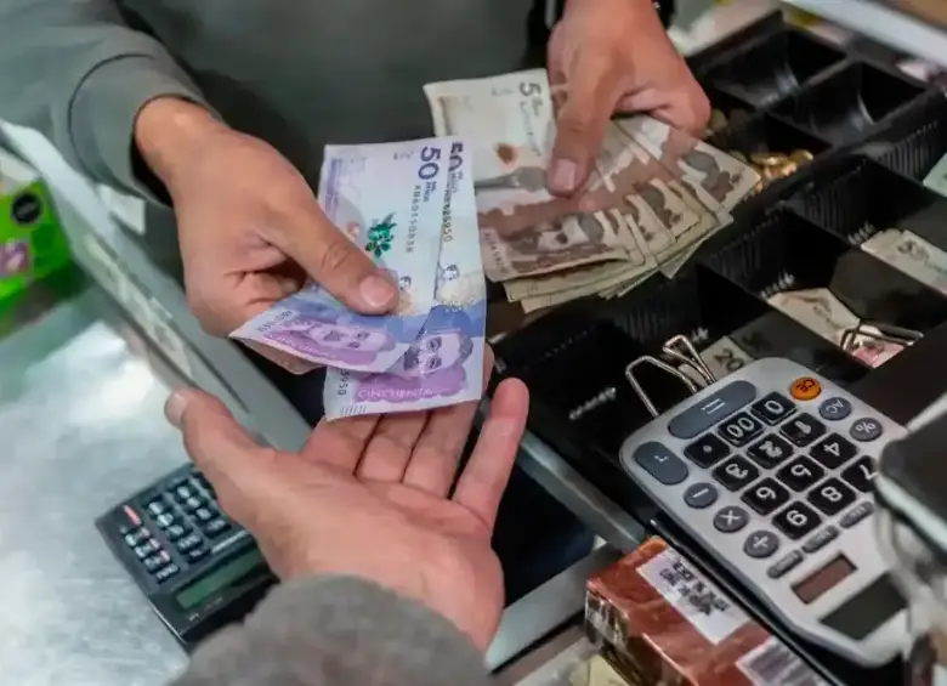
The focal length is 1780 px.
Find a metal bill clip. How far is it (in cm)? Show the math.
Pixel: (878, 334)
Edge pixels: (841, 335), (923, 334)
Size in pixels = √((923 − 841)² + (335 − 334)²) = 82 px
True size ≈ 4.4 cm
Depth = focal length × true size ÷ size in pixels = 1780 × 4.4 ÷ 82 = 95.5 cm
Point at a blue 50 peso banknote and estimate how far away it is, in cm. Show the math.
Pixel: (442, 328)
Edge pixels: (396, 410), (469, 151)
Size in pixels = √((469 − 396)² + (410 − 151)²) = 269 px
True size ≈ 14.4 cm
Depth = focal length × true size ÷ size in pixels = 1780 × 14.4 ÷ 269 = 95.3 cm
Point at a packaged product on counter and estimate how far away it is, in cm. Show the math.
Pixel: (682, 625)
Edge pixels: (588, 584), (826, 684)
Size in pixels = √((826 − 588)² + (684 − 584)²) = 258 px
True size ≈ 11.3 cm
Depth = focal length × true size ÷ size in pixels = 1780 × 11.3 ÷ 258 = 78.0 cm
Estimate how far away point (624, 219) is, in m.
1.035
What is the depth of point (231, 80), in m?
1.122
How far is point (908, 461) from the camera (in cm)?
65.4
